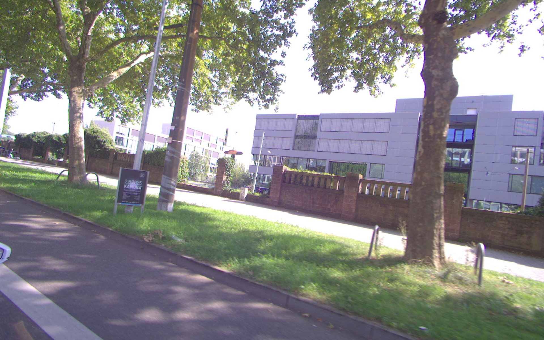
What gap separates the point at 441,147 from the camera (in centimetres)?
558

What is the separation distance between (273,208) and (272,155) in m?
43.6

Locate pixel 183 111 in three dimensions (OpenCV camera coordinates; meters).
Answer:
(-3.08, -2.19, 9.59)

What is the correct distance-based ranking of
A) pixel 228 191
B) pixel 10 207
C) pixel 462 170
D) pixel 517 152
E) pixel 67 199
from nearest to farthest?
1. pixel 10 207
2. pixel 67 199
3. pixel 228 191
4. pixel 517 152
5. pixel 462 170

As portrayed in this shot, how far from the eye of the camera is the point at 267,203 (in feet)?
58.0

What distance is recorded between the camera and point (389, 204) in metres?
14.2

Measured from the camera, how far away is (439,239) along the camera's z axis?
5.55 m

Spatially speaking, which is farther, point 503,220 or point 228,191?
point 228,191

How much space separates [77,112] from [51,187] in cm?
400

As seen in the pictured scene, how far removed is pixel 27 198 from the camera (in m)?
7.58

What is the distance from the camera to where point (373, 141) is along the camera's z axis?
48367 millimetres

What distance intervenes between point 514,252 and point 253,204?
12295mm

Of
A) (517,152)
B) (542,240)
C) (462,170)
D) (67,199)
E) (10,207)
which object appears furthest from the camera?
(462,170)

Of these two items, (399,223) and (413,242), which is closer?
(413,242)

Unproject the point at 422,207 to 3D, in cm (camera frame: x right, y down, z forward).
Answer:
(298, 57, 557)

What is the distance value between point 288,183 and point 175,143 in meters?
8.97

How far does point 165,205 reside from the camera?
941cm

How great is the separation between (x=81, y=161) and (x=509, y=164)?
1921 inches

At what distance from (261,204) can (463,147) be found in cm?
4155

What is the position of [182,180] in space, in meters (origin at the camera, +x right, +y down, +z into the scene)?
(-7.26, 0.25, 22.38)

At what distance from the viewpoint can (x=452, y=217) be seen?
41.6 ft

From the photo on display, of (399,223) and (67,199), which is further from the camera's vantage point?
(399,223)

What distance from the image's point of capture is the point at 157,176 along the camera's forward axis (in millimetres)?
23563
